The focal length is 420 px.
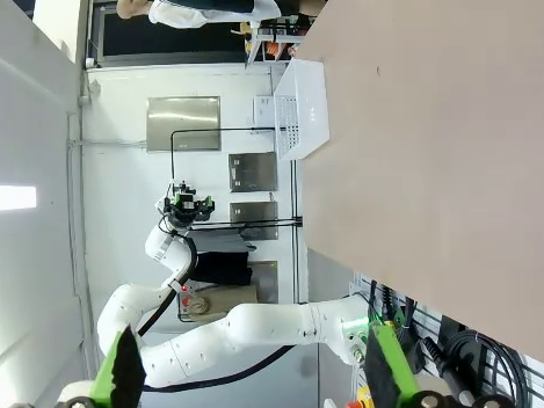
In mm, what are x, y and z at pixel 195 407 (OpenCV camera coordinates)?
(-757, 2064, 3880)

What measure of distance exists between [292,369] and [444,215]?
3.928 meters

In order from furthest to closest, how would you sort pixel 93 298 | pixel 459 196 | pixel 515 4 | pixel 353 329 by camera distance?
1. pixel 93 298
2. pixel 353 329
3. pixel 459 196
4. pixel 515 4

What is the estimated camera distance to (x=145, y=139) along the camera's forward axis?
4115 mm

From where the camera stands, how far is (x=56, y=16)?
347.5 centimetres

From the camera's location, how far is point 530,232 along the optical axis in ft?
1.113

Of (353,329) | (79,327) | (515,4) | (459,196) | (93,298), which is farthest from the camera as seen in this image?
(93,298)

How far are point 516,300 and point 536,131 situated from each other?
0.162 m

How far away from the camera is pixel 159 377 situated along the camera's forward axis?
981 millimetres

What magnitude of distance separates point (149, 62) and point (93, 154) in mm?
1137

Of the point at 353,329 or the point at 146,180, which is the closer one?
the point at 353,329

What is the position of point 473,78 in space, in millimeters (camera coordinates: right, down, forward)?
(221, -137, 411)

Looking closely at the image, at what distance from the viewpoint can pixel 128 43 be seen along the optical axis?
4.106m

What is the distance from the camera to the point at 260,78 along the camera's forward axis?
4.335 meters

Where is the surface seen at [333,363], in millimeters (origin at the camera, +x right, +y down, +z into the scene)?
(576, 1457, 3652)

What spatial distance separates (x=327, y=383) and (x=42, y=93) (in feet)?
12.050

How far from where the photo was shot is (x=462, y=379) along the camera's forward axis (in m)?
0.613

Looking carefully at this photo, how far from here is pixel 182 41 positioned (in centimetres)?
420.5

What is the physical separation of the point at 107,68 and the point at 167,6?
7.242 ft

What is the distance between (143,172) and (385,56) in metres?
3.784

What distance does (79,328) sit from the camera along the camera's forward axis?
3.605 meters

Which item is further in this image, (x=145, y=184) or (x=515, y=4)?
(x=145, y=184)

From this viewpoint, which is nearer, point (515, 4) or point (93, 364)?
point (515, 4)
